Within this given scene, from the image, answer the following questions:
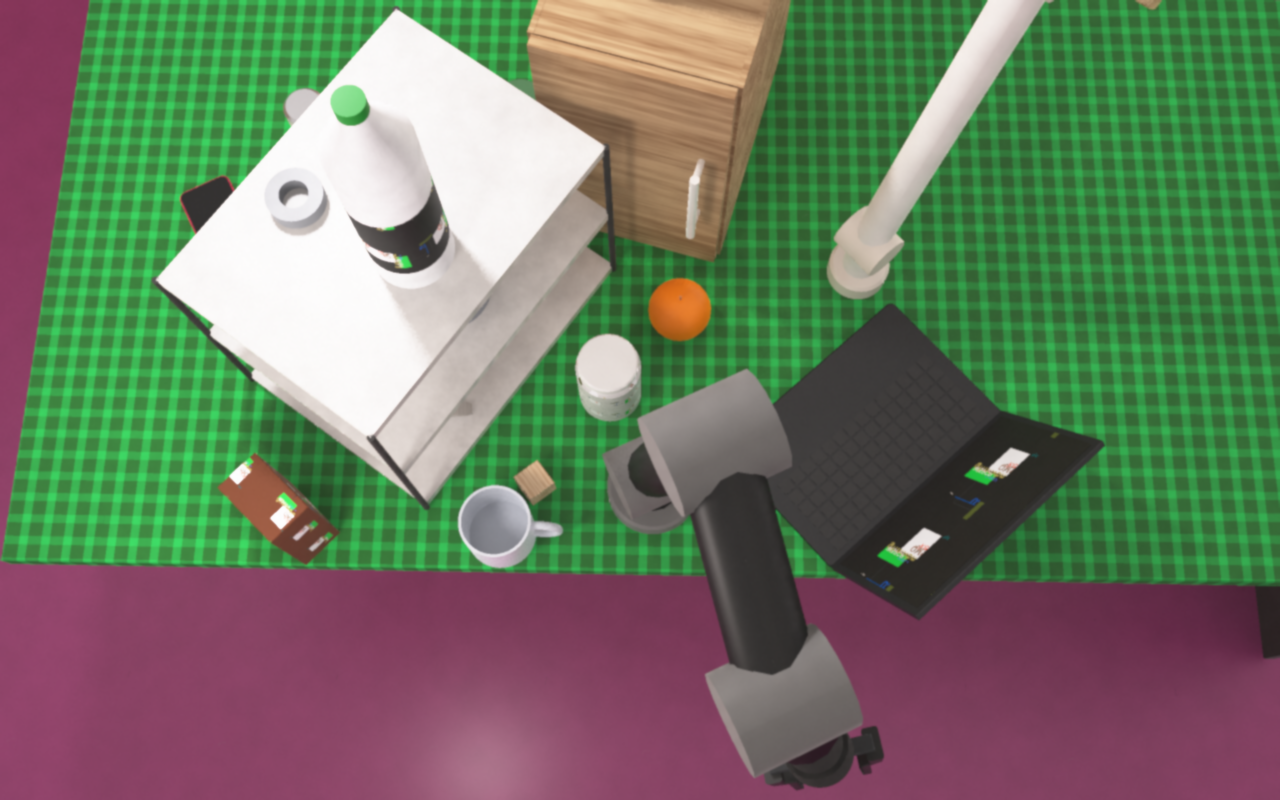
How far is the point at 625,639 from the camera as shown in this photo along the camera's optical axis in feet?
8.025

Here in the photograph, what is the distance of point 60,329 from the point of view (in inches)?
67.11

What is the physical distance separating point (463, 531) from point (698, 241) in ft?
1.571

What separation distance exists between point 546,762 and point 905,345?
1145mm

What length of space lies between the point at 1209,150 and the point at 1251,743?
1.208m

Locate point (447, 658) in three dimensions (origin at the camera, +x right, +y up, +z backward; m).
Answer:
(-0.364, -0.488, -2.437)

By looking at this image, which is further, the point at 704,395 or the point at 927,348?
the point at 927,348

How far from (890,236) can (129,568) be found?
5.465 ft

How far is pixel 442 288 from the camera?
1.347 meters

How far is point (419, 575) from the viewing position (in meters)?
2.482

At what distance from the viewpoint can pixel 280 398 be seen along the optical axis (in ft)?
5.456

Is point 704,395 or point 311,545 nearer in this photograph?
point 704,395

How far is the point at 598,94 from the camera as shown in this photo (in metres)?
1.384

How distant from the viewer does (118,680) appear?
2.429 metres

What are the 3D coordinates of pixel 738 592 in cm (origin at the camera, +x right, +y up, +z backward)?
(7.5, -14.7, -98.4)

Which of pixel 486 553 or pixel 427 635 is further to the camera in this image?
pixel 427 635

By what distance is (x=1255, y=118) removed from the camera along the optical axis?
1.784 meters
